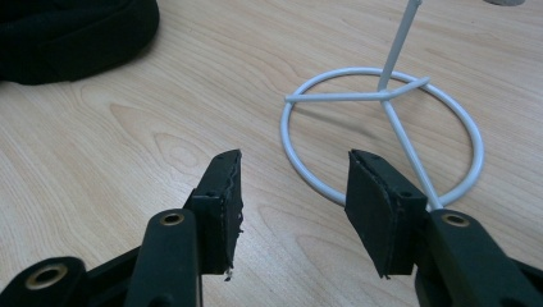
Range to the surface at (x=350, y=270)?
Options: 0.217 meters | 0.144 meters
0.144 meters
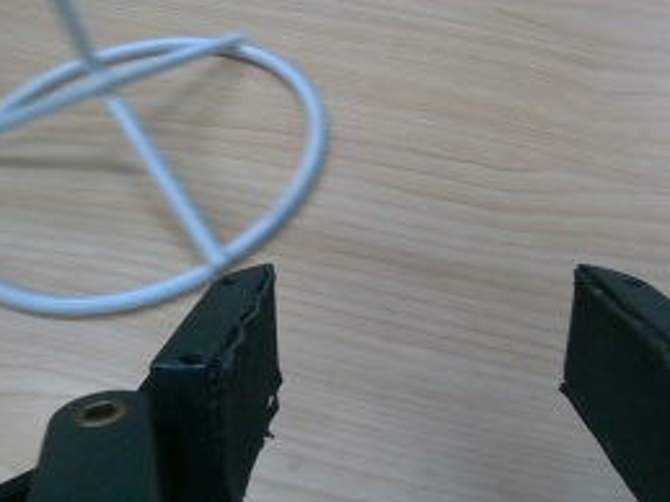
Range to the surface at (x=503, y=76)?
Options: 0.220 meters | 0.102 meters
0.220 meters
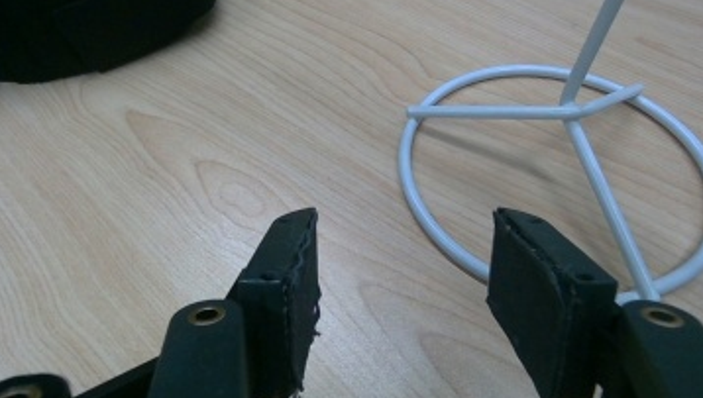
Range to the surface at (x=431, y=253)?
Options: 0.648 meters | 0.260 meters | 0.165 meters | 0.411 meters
0.165 meters
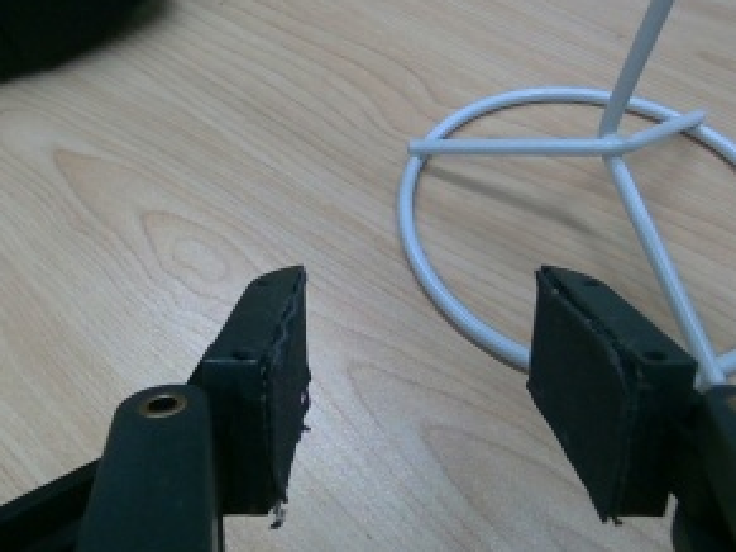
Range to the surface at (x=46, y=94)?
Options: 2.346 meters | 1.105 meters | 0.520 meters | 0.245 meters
0.245 meters
